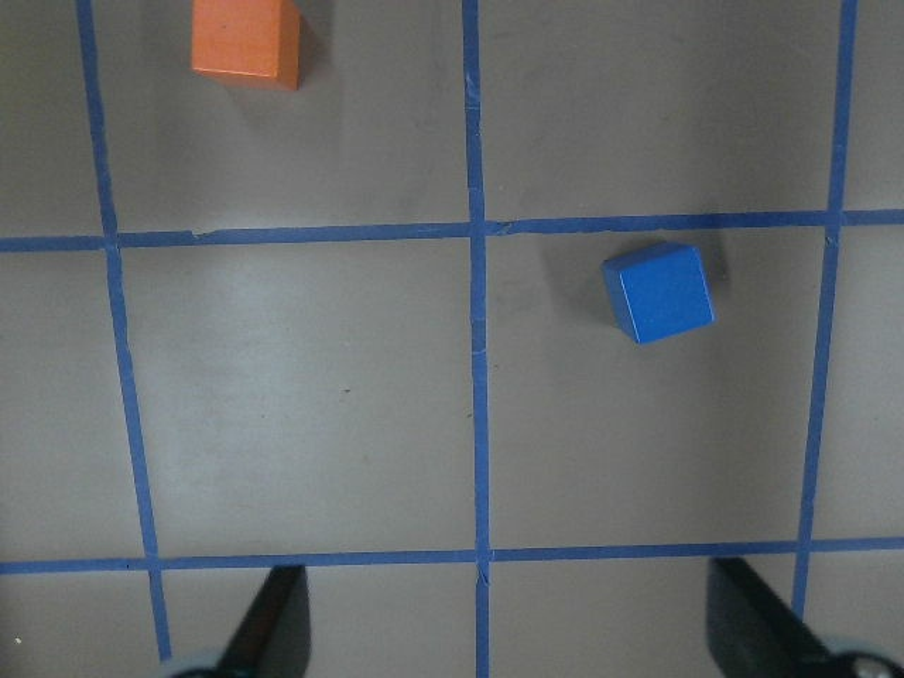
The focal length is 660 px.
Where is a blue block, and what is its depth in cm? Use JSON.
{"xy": [657, 283], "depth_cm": 39.3}
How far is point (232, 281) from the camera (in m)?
0.443
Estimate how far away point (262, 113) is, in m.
0.420
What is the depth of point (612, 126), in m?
0.422
